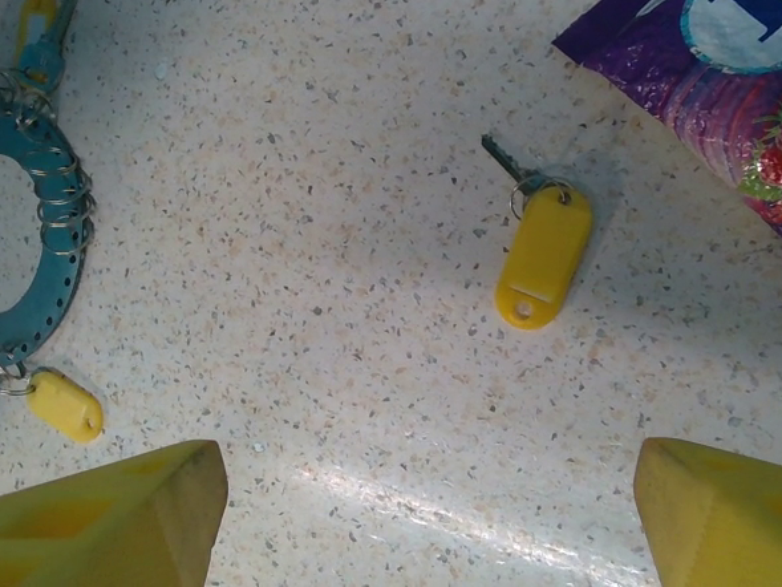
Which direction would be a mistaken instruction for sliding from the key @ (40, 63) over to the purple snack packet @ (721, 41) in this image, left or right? Left.
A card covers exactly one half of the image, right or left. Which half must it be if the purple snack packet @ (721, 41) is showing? Left.
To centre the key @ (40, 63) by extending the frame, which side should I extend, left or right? Left.
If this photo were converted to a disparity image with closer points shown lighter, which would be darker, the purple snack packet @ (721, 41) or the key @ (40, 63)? The key.
